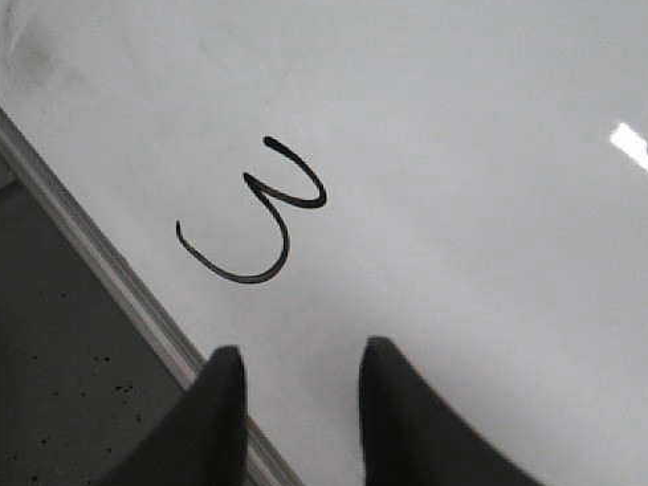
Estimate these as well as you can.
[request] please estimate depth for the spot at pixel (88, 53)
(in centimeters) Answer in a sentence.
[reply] The spot at pixel (88, 53) appears at a camera distance of 31 cm.
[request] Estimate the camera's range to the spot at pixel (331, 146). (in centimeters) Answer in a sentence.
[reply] Measured from the camera, the spot at pixel (331, 146) is 25 cm away.
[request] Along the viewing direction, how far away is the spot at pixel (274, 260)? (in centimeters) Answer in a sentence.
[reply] The distance from the camera to the spot at pixel (274, 260) is 28 cm.
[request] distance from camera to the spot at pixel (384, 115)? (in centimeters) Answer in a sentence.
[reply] Measured from the camera, the spot at pixel (384, 115) is 24 cm away.
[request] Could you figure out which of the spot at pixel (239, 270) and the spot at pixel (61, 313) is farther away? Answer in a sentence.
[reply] Of the spot at pixel (239, 270) and the spot at pixel (61, 313), the one with the larger depth is the spot at pixel (61, 313).
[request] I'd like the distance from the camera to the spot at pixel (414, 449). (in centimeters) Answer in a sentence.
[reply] The estimated depth of the spot at pixel (414, 449) from the camera is 8 cm.
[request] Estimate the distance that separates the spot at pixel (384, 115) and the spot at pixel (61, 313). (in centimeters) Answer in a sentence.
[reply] Measured in 3D, the distance from the spot at pixel (384, 115) to the spot at pixel (61, 313) is 108 cm.
